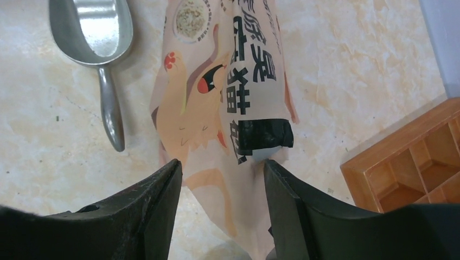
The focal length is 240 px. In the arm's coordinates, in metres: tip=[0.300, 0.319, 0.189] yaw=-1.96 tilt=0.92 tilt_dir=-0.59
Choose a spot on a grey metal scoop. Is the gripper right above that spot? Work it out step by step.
Grey metal scoop: pixel (90, 23)
Going straight down, the gripper lands at: (218, 161)
Gap right in the picture ≈ -0.125 m
Gap up in the picture ≈ 0.153 m
Picture right, in the arm's axes = (cos(yaw), sin(yaw)) = (cos(-1.96), sin(-1.96)) = (-0.379, -0.925)
Picture up, in the arm's axes = (-sin(yaw), cos(yaw)) = (0.925, -0.379)
Move = gap right · picture right + gap up · picture up = -0.125 · (-0.379, -0.925) + 0.153 · (0.925, -0.379) = (0.189, 0.058) m
Target = tip + move = (0.300, 0.319) + (0.189, 0.058) = (0.489, 0.377) m
Length of the move = √(0.189² + 0.058²) = 0.198 m
Lined up (within 0.02 m)? 0.198 ≥ 0.02, so no
